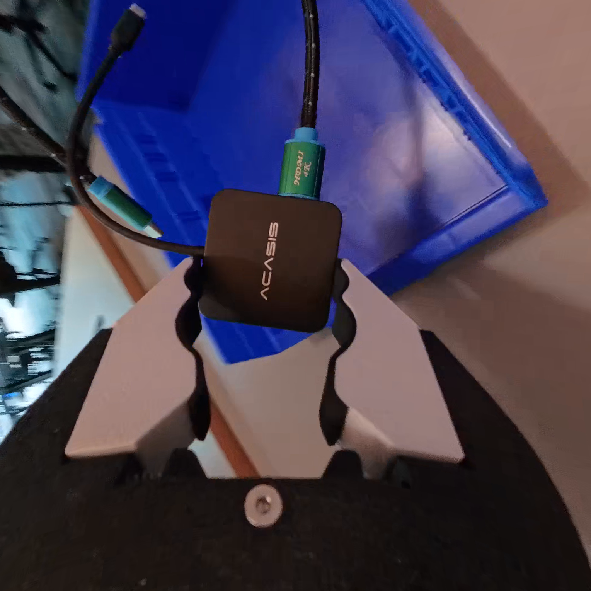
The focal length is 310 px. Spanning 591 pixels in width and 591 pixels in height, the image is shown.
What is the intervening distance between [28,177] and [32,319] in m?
2.17

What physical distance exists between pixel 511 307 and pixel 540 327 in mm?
19

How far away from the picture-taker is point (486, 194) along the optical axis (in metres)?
0.20

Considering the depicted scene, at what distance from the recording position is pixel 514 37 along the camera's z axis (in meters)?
0.18

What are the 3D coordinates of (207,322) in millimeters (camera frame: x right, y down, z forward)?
(-73, 22, 246)

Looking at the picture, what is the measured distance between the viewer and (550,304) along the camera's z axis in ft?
0.66

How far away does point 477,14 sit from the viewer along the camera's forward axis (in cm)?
18.3

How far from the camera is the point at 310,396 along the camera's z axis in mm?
342

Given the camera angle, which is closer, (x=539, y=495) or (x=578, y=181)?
(x=539, y=495)

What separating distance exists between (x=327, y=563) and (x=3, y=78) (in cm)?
414.2

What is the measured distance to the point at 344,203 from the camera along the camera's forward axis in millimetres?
258

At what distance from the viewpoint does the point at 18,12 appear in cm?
172.8

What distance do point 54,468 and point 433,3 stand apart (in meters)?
0.28

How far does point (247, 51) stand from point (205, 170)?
111 millimetres

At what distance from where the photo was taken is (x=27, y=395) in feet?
13.27

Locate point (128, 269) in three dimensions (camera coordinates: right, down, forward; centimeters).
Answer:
(-29.8, -4.5, 51.9)

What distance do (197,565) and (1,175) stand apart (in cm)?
297.8

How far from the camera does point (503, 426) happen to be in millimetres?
71

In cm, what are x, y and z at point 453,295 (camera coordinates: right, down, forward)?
(10.8, 0.0, 23.2)
